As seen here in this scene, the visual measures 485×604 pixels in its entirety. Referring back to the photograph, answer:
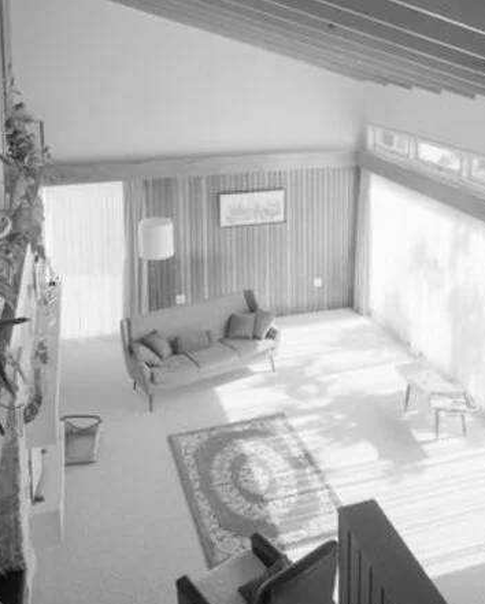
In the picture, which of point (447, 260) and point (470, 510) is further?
point (447, 260)

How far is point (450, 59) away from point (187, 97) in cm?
449

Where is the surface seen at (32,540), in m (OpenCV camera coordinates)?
(-1.38, 1.55, 5.81)

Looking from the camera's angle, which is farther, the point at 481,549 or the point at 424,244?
the point at 424,244

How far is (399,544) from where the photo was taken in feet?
4.65

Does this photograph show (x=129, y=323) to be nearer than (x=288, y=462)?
No

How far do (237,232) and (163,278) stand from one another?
1043 millimetres

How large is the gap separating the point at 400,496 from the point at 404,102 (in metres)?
4.25

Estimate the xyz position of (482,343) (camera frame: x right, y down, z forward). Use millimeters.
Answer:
(2242, 373, 7744)

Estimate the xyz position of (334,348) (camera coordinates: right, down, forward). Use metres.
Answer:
(1.05, 0.51, 9.47)

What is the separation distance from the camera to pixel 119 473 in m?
7.01

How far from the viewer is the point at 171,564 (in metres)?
5.83

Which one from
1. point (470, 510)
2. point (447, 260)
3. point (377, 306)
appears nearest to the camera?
point (470, 510)

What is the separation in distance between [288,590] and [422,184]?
5026 millimetres

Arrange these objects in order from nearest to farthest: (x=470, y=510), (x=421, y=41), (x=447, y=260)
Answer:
(x=421, y=41), (x=470, y=510), (x=447, y=260)

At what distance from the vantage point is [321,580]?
4566 mm

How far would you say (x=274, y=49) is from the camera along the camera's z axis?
886 centimetres

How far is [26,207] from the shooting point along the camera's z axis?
533cm

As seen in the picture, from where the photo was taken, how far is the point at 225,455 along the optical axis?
7.19 meters

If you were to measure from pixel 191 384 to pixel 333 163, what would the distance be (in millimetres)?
3307

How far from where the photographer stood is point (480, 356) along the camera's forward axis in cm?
782

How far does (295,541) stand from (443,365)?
3.18m

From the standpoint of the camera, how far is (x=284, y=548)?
236 inches
